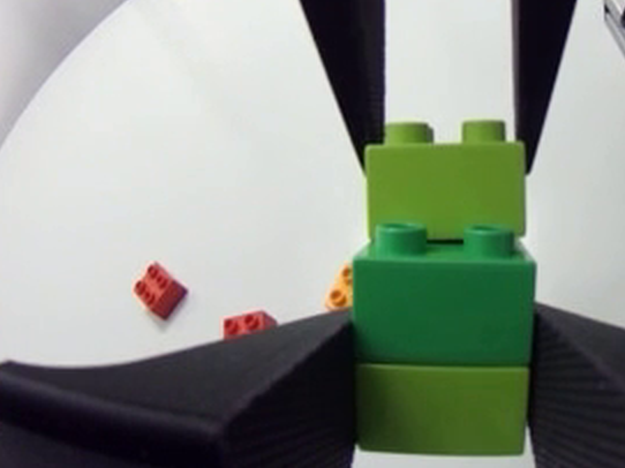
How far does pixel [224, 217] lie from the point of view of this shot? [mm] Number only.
425
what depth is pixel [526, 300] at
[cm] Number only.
8.3
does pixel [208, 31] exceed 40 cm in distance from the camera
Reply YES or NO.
YES
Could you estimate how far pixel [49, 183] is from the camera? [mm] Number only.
601
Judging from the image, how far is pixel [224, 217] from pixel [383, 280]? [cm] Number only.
34.6
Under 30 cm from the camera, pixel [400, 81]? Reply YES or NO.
NO
